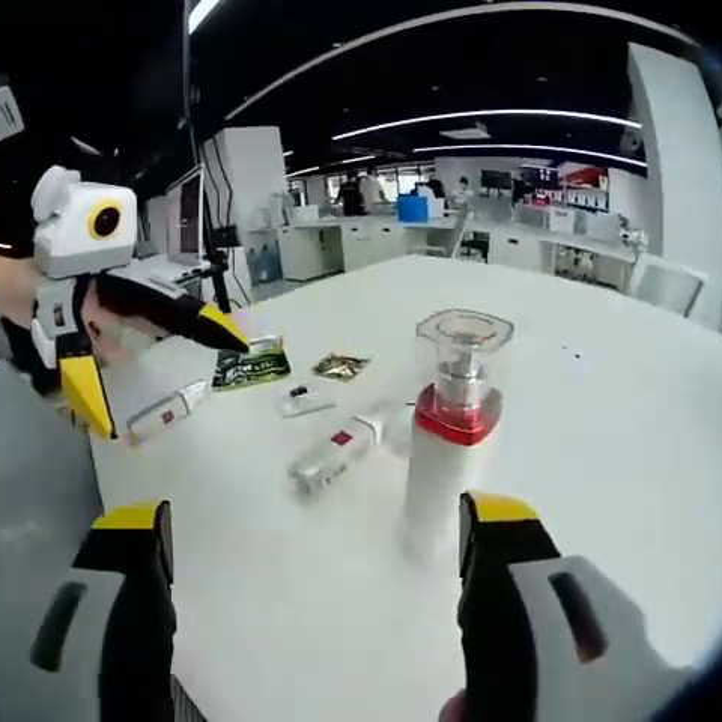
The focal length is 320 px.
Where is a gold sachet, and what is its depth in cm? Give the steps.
Pixel: (337, 364)
Endpoints: (317, 363), (362, 371)
Apparent size = √((362 − 317)² + (371 − 363)²) = 46 px
Real size ≈ 6.9 cm
Depth = focal length × real size / apparent size = 320 × 6.9 / 46 = 48.0 cm
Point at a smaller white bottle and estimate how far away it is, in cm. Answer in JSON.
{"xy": [342, 445], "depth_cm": 27.2}
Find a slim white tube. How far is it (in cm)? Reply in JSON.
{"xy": [169, 409], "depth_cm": 37.0}
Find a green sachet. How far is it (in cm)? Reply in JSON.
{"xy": [253, 366], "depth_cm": 48.7}
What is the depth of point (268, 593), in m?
0.177
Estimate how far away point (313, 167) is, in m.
5.162
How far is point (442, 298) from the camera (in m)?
0.669
